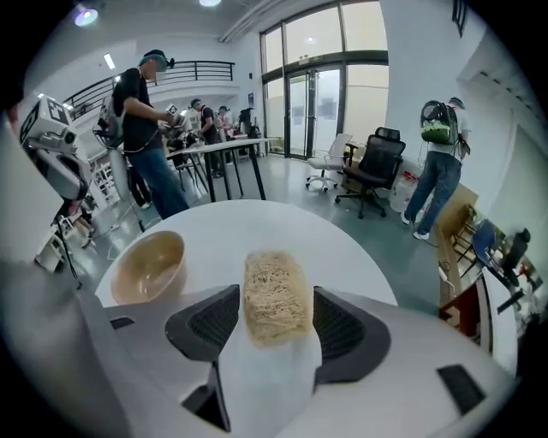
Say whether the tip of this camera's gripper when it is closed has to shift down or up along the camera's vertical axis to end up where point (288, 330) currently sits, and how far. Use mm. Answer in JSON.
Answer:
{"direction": "down", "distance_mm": 36}

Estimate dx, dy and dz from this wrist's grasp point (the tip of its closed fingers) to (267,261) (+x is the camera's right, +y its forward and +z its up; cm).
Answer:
(0.0, 2.3, 1.3)

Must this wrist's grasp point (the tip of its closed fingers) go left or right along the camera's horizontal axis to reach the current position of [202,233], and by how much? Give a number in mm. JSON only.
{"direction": "left", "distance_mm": 138}

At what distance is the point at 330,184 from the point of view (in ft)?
6.76

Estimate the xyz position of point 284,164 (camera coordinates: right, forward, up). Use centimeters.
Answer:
(26.2, 305.3, 144.3)

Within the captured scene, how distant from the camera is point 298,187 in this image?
6.460 feet

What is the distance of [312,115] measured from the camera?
2501 mm

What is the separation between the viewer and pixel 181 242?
149mm

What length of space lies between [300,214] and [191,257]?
8.95 inches

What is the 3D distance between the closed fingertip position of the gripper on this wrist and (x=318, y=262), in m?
0.11

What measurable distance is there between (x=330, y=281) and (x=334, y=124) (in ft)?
11.03

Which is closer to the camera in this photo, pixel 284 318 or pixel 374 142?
pixel 284 318

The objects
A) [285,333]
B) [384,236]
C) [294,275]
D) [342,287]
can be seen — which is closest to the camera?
[285,333]

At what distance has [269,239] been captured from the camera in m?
0.23

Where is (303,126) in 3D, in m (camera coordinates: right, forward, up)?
(0.750, 2.808, 2.465)

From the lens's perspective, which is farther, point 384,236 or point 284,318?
point 384,236

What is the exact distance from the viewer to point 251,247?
21.2 cm

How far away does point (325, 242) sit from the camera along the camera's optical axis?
215mm

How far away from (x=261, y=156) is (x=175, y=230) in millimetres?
4138

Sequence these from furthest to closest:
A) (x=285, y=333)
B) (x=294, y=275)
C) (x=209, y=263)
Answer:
(x=209, y=263) > (x=294, y=275) > (x=285, y=333)

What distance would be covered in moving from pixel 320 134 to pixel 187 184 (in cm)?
323.8

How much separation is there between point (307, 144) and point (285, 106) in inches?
48.88

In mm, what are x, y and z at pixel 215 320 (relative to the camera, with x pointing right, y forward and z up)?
(-38, 68, -64)

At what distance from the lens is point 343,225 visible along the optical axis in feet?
4.10

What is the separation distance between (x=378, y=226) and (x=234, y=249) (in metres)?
1.59

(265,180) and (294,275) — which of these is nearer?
(294,275)

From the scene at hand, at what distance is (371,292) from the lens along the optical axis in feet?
0.47
